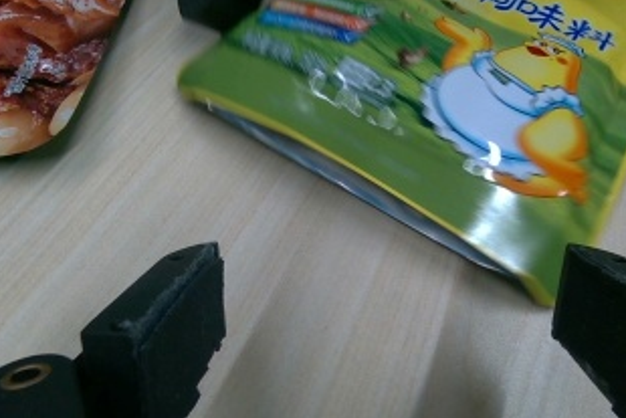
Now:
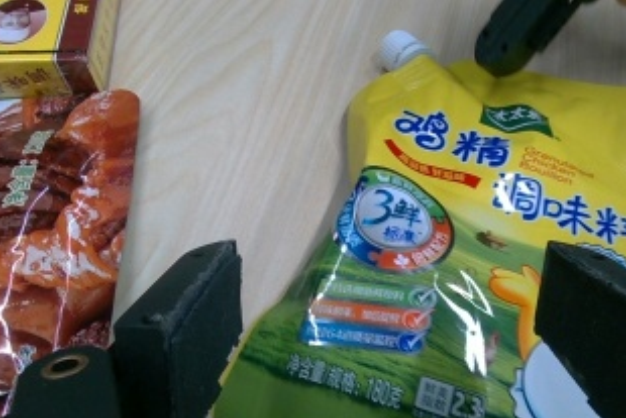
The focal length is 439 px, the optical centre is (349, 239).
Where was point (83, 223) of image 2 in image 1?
out of view
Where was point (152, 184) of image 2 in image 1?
out of view
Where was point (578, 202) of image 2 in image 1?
[555, 10]
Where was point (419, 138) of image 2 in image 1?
out of view
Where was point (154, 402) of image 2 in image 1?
on the gripper
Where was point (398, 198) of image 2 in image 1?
out of view
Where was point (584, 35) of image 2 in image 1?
out of view
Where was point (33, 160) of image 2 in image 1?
out of view
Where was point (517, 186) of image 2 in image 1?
out of view
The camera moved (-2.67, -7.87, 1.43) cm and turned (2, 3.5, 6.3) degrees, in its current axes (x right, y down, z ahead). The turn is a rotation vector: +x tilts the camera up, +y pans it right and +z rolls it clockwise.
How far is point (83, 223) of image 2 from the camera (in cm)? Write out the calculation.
Match in image 1: out of view, so can't triangulate
Depth by eye ≈ 15.2 cm
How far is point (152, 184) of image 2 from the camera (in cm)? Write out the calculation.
Match in image 1: out of view, so can't triangulate
Depth by eye ≈ 17.2 cm
